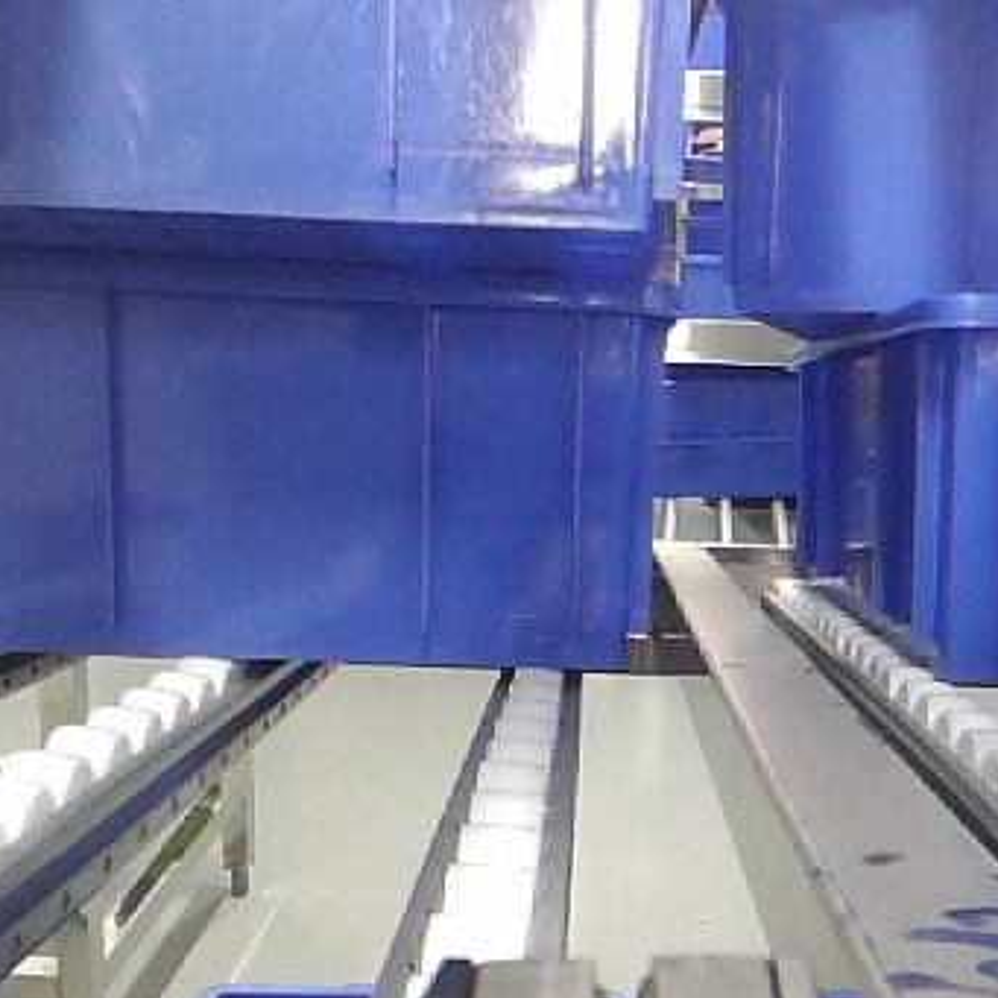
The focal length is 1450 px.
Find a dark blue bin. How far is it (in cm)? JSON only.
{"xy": [171, 455], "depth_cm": 62.4}
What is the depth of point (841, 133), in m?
0.73
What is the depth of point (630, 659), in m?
0.66
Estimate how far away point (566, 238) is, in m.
0.55
